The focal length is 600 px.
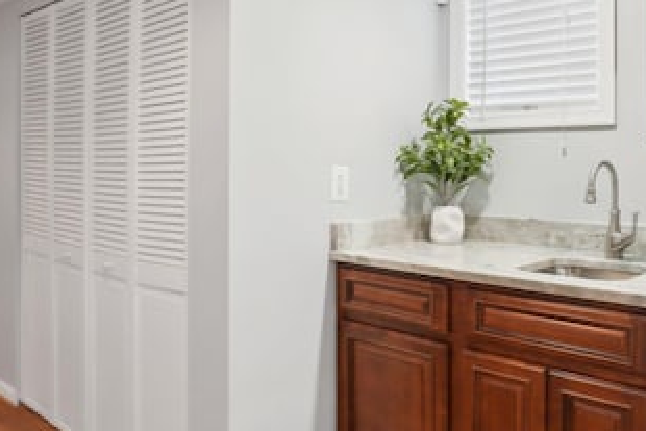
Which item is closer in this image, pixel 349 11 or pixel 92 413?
pixel 349 11

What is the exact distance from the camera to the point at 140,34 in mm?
2442

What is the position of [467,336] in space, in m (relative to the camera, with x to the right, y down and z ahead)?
(0.50, 0.40, 2.00)

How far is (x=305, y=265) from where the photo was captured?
232cm

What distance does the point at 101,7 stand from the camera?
8.79 ft

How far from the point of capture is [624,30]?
7.34 feet

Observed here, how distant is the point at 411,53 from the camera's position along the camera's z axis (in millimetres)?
2687

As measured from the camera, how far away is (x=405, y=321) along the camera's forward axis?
2.19 metres

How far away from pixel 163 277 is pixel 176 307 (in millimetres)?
129

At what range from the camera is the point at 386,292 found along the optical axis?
2.25 meters

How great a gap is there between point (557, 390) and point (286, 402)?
3.27 feet

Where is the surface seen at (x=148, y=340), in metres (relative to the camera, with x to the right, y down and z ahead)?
(-0.66, 0.48, 2.47)

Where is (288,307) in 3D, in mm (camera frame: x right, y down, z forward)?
(-114, 334, 2278)

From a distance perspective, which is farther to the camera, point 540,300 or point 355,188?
point 355,188

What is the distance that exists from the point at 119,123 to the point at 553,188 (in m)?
1.85

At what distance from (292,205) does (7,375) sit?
232 cm

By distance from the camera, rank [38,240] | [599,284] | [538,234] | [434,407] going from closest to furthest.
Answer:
1. [599,284]
2. [434,407]
3. [538,234]
4. [38,240]

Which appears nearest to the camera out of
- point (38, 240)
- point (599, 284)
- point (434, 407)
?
point (599, 284)

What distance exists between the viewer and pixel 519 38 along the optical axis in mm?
2547

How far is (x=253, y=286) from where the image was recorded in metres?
2.15

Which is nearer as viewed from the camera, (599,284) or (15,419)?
(599,284)

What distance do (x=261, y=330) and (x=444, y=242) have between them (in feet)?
2.96

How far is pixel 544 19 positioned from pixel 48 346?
2.83 m
